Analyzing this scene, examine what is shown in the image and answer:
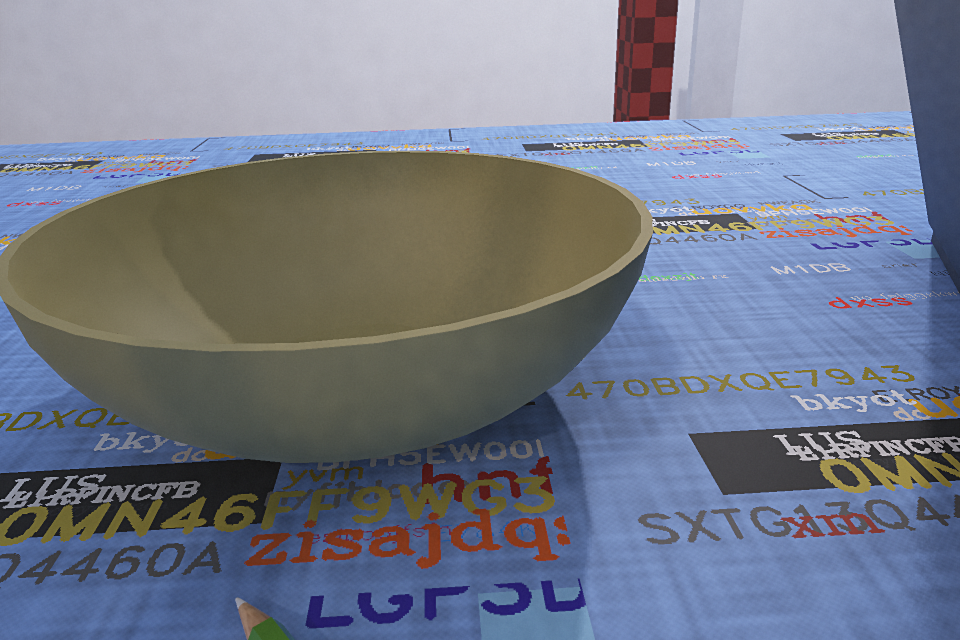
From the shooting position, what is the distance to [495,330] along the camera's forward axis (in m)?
0.14

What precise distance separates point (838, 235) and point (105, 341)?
0.32 metres

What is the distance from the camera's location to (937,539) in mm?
163

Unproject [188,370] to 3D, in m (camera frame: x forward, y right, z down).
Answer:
(0.138, -0.054, 0.009)

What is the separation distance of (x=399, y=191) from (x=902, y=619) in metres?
0.21

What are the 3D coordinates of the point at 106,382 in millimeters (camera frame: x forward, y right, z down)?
(148, -74, 12)

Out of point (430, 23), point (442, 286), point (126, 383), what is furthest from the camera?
point (430, 23)

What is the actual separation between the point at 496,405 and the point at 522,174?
12.7cm

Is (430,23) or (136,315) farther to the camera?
(430,23)

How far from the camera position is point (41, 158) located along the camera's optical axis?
0.56 meters

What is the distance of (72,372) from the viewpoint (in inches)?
6.05

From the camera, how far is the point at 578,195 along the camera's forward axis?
0.25 m

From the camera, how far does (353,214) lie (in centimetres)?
28.9

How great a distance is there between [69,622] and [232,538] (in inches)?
1.36

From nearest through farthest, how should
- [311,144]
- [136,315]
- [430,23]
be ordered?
[136,315] < [311,144] < [430,23]

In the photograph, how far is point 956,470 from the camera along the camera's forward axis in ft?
0.61

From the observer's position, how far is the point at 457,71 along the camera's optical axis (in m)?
2.36

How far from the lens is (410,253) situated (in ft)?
0.93

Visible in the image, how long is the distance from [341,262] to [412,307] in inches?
1.36

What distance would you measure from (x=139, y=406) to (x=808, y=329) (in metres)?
0.21

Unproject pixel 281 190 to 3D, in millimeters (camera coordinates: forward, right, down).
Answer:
(282, -75, -49)
